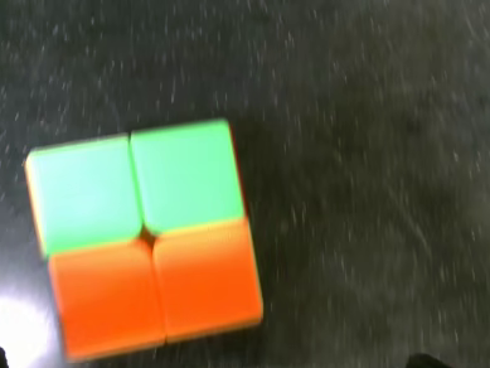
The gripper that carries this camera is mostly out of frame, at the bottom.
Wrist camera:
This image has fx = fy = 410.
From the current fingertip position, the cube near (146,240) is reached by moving 16 mm to the left, 22 mm up and 18 mm forward.
